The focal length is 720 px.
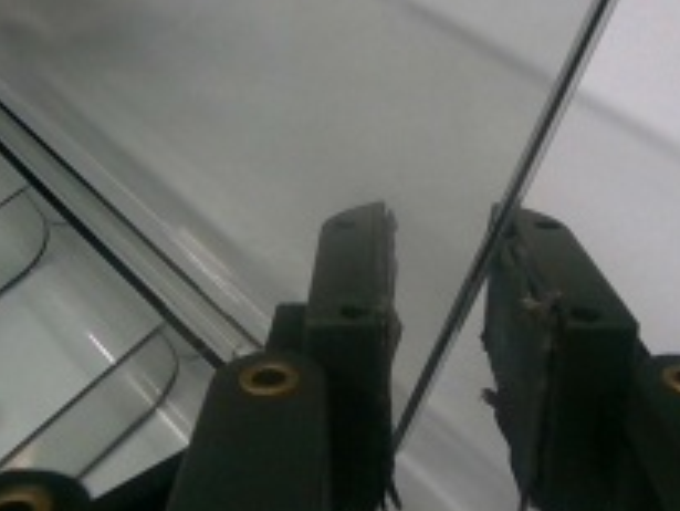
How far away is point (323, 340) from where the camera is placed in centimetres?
7.5

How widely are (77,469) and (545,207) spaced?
0.439 feet

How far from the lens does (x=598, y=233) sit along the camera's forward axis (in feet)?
0.616

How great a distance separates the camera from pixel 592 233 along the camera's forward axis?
0.188m

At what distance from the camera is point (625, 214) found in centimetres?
19.0

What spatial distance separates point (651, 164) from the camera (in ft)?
0.649

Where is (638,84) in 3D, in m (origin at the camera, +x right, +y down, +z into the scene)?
(0.091, -0.052, 0.215)

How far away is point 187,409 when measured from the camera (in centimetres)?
17.1

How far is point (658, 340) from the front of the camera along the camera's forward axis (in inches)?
6.69

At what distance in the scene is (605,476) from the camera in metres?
0.079

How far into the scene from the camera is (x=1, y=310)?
7.61 inches

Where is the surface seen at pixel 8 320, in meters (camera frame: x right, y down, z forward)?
(-0.086, 0.017, 0.191)

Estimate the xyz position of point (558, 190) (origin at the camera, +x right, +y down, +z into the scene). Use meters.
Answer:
(0.061, -0.018, 0.197)
